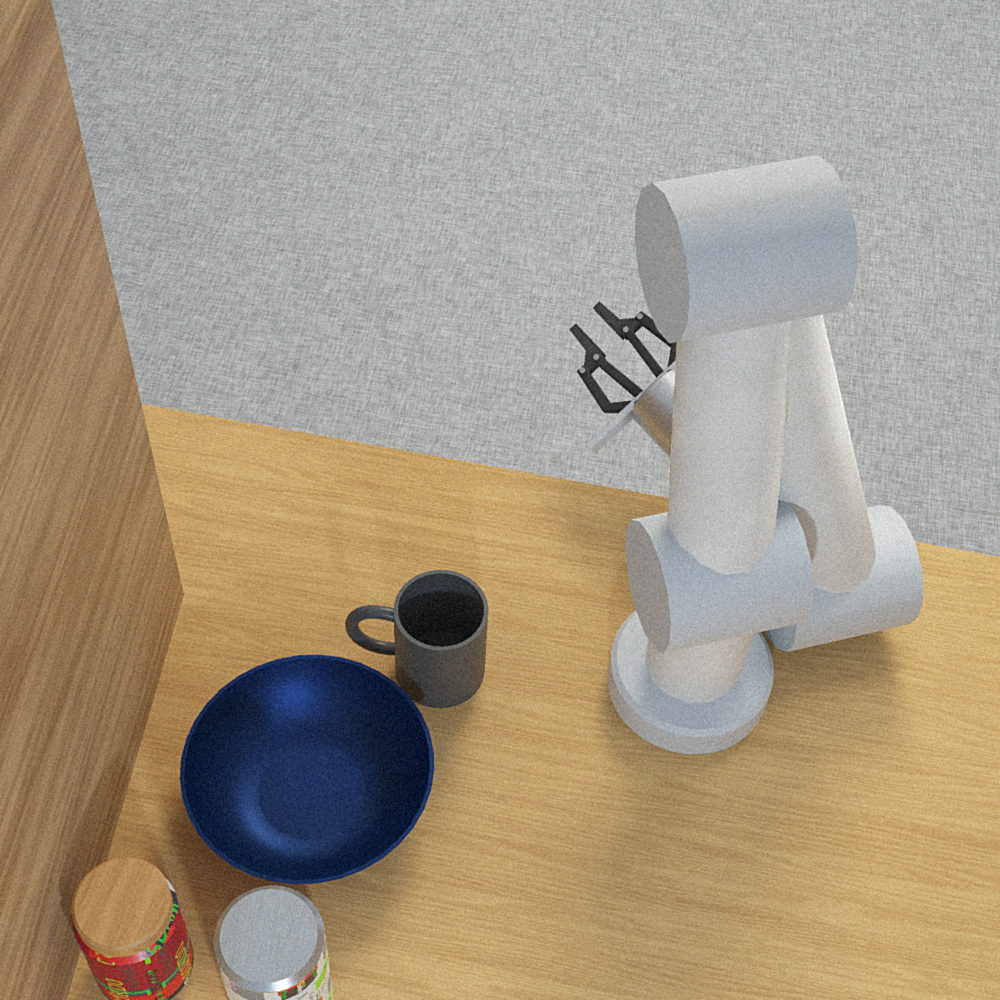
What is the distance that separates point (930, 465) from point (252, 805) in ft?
4.768

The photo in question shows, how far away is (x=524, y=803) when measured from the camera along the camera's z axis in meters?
1.160

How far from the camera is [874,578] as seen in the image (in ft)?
3.838

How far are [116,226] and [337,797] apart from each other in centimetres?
161.3

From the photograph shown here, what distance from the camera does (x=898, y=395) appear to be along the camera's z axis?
241.1 cm

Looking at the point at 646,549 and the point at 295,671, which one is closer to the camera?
the point at 646,549

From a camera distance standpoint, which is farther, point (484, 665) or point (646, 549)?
point (484, 665)

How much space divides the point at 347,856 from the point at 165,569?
24.7cm

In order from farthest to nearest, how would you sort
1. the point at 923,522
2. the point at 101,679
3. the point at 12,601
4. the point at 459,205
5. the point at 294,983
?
the point at 459,205 → the point at 923,522 → the point at 101,679 → the point at 294,983 → the point at 12,601

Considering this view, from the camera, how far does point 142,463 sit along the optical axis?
3.558ft

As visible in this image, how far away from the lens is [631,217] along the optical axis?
8.553 feet

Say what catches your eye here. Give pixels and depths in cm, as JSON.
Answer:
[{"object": "jar", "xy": [132, 931], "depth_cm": 98.3}, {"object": "can", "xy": [273, 947], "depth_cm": 96.7}]

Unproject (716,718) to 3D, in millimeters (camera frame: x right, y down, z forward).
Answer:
(155, 156, 1166)

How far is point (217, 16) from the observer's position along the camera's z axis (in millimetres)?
2859

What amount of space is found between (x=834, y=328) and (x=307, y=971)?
1730 millimetres

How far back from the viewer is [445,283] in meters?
2.508

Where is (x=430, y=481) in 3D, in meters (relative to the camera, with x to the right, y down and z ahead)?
(-0.056, -0.015, 1.323)

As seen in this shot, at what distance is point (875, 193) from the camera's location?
104.74 inches
